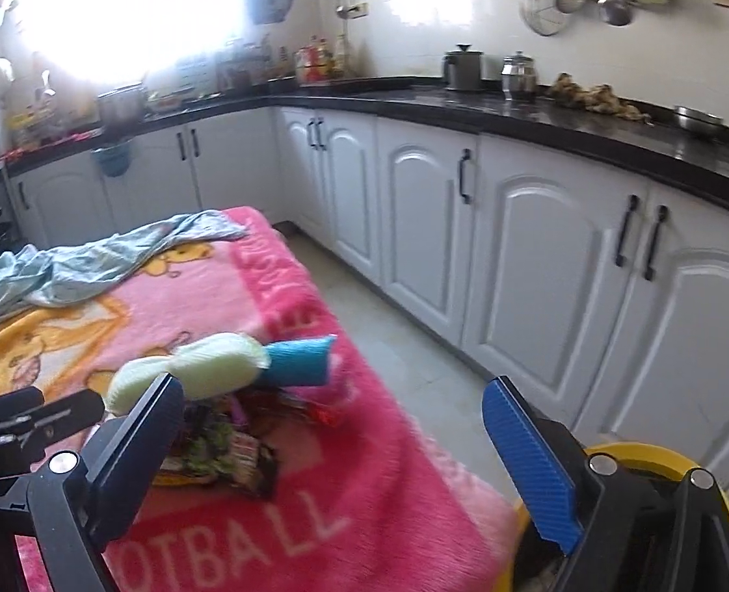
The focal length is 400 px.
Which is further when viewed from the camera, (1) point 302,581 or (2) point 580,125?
(2) point 580,125

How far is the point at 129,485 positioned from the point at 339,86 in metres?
1.452

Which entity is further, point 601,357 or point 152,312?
point 601,357

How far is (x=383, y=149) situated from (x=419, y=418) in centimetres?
76.3

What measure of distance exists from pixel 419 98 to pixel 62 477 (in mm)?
1132

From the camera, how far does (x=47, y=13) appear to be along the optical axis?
1184 mm

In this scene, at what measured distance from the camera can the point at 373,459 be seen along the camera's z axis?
29.6 cm

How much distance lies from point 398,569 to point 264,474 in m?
0.124

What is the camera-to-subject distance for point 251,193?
1817mm

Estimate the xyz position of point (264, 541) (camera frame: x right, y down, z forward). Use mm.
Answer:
(-68, 178, 241)

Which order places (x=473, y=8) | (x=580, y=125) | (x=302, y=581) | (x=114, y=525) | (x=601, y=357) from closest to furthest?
(x=114, y=525) < (x=302, y=581) < (x=580, y=125) < (x=601, y=357) < (x=473, y=8)

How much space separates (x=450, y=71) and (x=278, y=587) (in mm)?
1457

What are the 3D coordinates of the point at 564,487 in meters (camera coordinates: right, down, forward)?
(0.045, 0.043, 0.073)

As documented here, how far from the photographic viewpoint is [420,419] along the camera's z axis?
3.407 feet

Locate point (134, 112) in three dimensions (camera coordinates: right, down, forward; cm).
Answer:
(-100.1, -79.9, 140.2)

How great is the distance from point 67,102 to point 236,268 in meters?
1.873

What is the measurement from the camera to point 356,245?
145.8 centimetres

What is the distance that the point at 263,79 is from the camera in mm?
1943

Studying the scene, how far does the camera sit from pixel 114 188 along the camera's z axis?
143.2cm

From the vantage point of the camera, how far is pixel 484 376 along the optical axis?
1.107 metres

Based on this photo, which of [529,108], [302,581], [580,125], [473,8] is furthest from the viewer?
[473,8]

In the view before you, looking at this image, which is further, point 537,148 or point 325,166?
point 325,166

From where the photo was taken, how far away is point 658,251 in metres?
0.516
